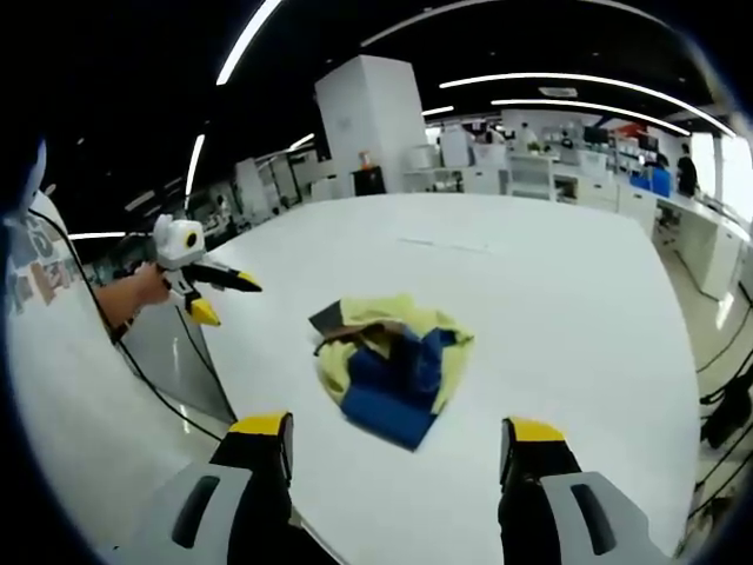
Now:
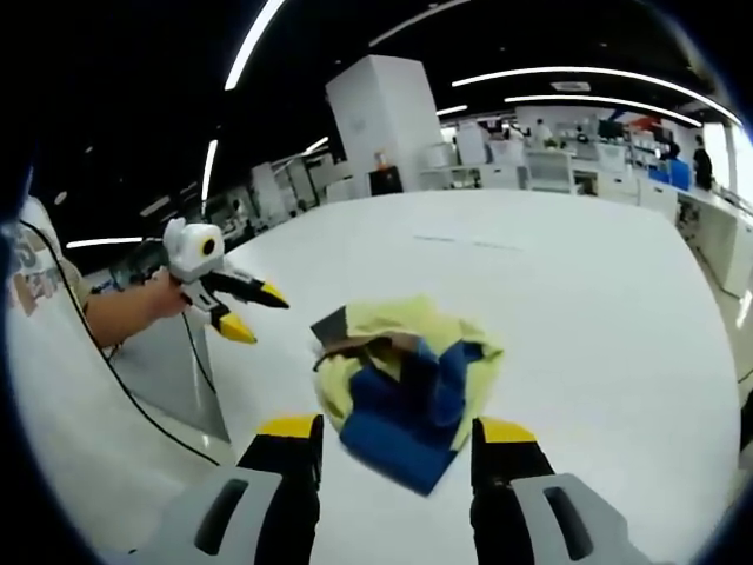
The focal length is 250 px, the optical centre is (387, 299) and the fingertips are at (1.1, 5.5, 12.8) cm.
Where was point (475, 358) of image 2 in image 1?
[449, 343]
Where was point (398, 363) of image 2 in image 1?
[388, 344]
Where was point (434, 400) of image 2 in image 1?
[416, 374]
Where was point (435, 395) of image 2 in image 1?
[417, 370]
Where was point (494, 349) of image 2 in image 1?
[465, 335]
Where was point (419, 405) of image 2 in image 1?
[404, 377]
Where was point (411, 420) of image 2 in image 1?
[398, 390]
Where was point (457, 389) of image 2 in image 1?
[434, 364]
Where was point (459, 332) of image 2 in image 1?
[435, 321]
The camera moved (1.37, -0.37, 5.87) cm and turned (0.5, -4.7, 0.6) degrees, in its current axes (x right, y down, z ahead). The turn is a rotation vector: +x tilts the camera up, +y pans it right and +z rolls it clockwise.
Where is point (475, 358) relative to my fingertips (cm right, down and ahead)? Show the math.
Same point in image 1: (449, 343)
Lens distortion: too large to triangulate
Depth by eye ≈ 25.2 cm
Right of the camera ≈ 9.4 cm
Down from the camera ≈ 6.4 cm
From the fingertips = (right, down, depth) − fingertips = (9.4, 6.4, 25.2) − (1.1, 5.5, 12.8) = (8.3, 0.9, 12.4) cm
Is that point where the fingertips would close? no
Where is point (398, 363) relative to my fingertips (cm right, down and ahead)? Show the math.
Same point in image 1: (388, 344)
Lens distortion: small
Without the rotation = (388, 344) rotated by (-0.5, 4.7, -0.6) degrees = (409, 346)
Disparity in y = 346 − 363 = -17 px
Pixels from centre = 346 − 299 = 47 px
Depth = (focal length × move down − pixels from centre × move ahead) ÷ disparity = (250 × (-0.37) − 47 × 5.87) ÷ (-17) = (-92.5 − 275.89) ÷ (-17) = -368.39 ÷ (-17) = 21.7 cm
Right of the camera ≈ 0.9 cm
Down from the camera ≈ 5.7 cm
From the fingertips = (right, down, depth) − fingertips = (0.9, 5.7, 21.7) − (1.1, 5.5, 12.8) = (-0.2, 0.2, 8.9) cm
Is that point where the fingertips would close? no
